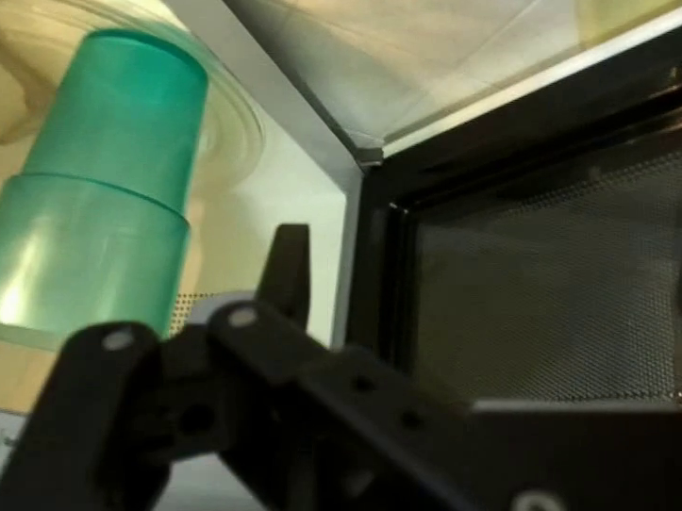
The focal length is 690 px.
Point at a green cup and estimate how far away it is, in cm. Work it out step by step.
Position in the image: (79, 219)
Endpoints: (52, 349), (140, 33)
Span in the image = √((140 − 52)² + (349 − 33)²) = 328 px
Physical span ≈ 14.5 cm
Distance from the camera = focal length × physical span ÷ span in the image = 690 × 14.5 ÷ 328 = 30.5 cm
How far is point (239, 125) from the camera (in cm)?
40.0
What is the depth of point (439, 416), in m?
0.09
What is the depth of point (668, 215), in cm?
34.1
